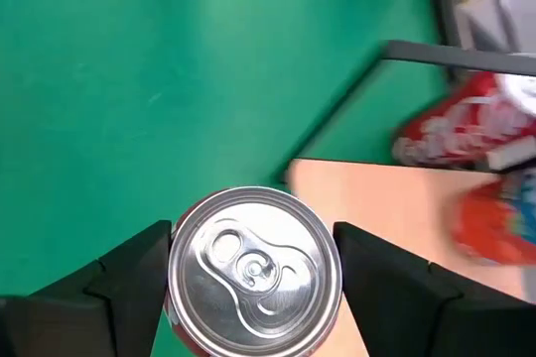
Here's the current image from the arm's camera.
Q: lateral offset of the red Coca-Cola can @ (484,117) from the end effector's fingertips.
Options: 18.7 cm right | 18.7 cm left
18.7 cm right
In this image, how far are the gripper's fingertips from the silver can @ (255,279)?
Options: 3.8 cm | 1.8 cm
1.8 cm
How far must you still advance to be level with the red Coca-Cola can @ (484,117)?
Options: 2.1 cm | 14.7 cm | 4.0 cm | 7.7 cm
14.7 cm
